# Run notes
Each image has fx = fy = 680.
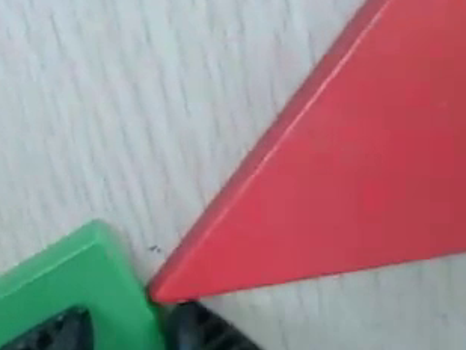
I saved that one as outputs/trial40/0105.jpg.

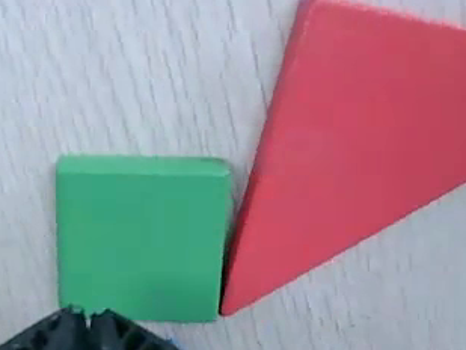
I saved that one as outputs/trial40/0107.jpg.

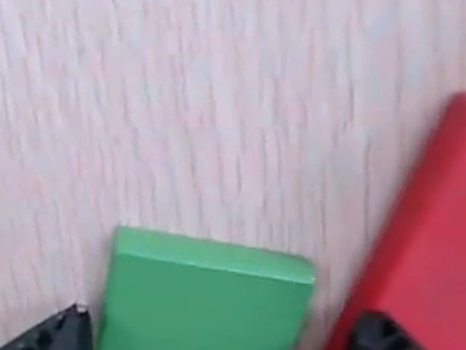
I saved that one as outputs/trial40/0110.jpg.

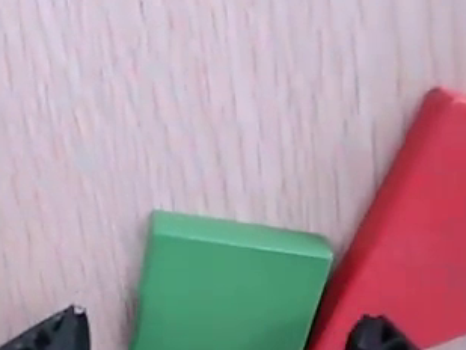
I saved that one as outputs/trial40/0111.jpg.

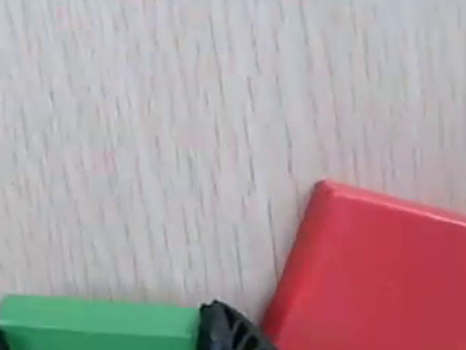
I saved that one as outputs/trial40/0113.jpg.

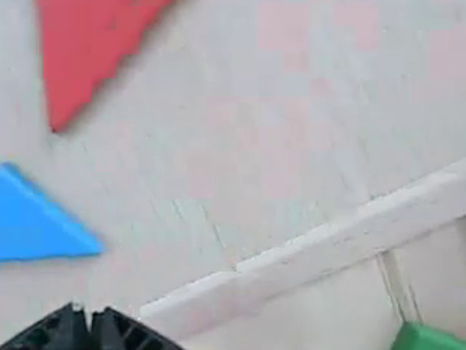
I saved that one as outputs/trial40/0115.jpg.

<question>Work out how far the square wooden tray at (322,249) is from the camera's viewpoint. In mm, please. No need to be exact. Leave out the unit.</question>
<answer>195</answer>
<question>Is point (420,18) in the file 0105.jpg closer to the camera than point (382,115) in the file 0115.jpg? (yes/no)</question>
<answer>Yes</answer>
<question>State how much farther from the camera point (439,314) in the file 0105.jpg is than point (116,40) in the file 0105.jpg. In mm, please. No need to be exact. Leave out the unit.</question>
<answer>24</answer>
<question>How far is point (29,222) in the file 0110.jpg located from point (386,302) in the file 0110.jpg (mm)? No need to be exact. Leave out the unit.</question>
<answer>66</answer>
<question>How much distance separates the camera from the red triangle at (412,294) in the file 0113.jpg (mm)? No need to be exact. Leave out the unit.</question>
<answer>149</answer>
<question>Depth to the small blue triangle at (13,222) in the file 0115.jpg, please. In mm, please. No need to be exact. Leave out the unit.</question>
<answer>171</answer>
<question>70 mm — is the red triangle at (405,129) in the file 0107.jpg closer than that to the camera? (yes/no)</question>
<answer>No</answer>
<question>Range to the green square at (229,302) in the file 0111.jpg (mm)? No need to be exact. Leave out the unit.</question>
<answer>137</answer>
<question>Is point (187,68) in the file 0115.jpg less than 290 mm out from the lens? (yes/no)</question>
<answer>Yes</answer>
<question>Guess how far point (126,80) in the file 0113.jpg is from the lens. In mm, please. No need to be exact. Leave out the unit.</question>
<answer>132</answer>
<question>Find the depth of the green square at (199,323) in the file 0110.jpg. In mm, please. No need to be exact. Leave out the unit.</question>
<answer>123</answer>
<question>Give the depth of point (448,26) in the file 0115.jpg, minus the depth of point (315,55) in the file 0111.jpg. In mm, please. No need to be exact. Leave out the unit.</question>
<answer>63</answer>
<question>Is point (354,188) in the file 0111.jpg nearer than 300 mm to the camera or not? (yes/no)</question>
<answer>Yes</answer>
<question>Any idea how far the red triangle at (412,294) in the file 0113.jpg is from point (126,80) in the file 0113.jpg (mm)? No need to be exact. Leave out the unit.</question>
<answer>74</answer>
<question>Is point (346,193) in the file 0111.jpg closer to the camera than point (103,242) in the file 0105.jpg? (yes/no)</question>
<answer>No</answer>
